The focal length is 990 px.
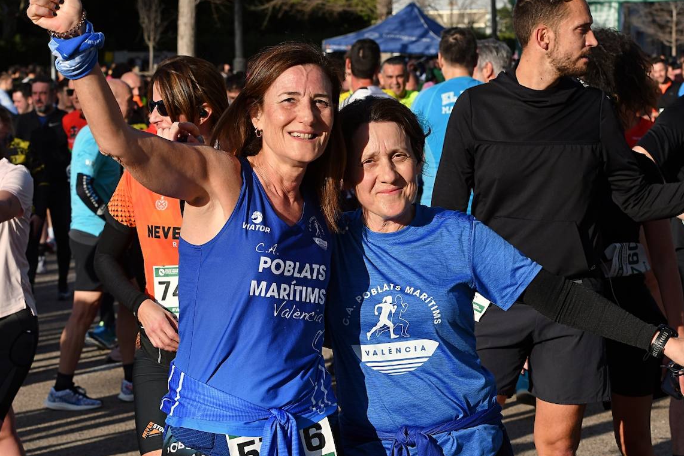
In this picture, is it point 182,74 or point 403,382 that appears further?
point 182,74

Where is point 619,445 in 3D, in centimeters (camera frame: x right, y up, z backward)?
(119, -94, -425)

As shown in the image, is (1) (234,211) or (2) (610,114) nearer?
(1) (234,211)

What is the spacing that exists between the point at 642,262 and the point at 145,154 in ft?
8.64

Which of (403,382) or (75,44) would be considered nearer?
(75,44)

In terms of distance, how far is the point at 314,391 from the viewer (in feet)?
8.48

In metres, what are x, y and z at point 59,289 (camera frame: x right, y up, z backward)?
(-3.01, -0.66, -10.46)

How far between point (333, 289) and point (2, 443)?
92.3 inches

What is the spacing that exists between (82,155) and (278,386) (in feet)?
15.4

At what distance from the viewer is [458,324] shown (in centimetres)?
277

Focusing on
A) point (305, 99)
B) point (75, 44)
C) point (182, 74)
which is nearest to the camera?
point (75, 44)

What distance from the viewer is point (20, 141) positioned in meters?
8.39

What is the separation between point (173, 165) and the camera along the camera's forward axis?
7.56ft

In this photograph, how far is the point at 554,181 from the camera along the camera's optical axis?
366cm

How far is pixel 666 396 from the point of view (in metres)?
6.54

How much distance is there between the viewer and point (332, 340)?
9.17 feet

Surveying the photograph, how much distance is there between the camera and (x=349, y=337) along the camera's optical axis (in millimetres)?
2745

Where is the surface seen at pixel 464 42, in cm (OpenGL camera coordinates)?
(89, 134, -718)

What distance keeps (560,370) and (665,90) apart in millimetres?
12640

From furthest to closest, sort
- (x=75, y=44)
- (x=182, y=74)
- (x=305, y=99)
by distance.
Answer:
(x=182, y=74) → (x=305, y=99) → (x=75, y=44)

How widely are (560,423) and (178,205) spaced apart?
63.2 inches

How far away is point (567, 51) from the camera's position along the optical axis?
369 cm

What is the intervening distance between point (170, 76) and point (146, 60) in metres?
32.3
